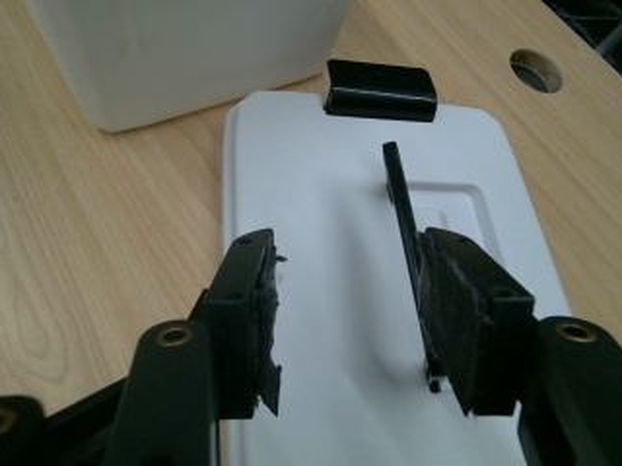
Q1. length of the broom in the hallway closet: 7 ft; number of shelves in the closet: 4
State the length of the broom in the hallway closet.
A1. 7 ft

Q2. Depth of the handle @ 399,193 from the viewer in centimeters?
A2. 21.4 cm

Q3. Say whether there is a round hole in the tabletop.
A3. Yes, there is.

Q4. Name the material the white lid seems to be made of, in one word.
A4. Plastic

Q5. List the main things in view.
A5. A white plastic lid with black fittings, part of a pale container, a wood-grain table with a round hole, and two black gripper jaws.

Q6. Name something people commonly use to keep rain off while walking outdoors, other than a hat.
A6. An umbrella

